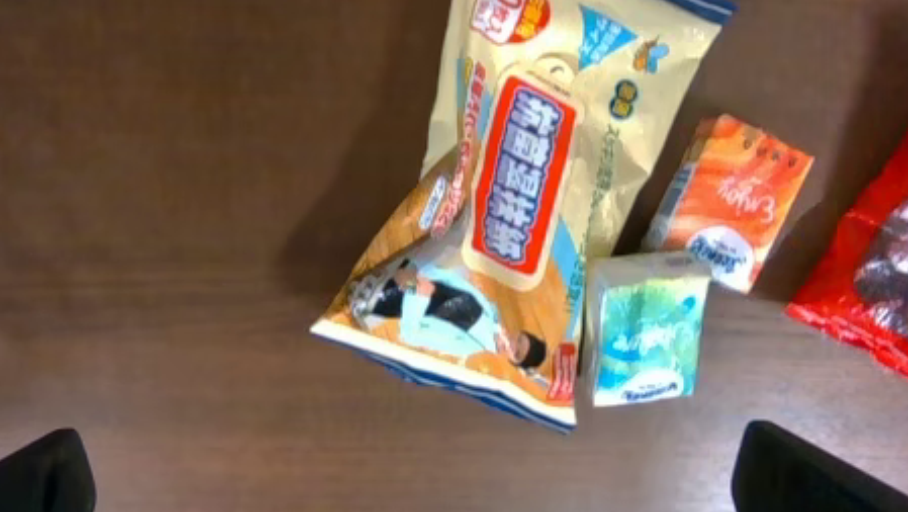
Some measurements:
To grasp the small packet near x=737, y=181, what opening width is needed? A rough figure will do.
6 centimeters
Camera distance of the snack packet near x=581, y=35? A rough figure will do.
30 centimeters
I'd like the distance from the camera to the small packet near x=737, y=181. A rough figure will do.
32 centimeters
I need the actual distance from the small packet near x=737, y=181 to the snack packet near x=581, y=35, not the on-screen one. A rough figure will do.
10 centimeters
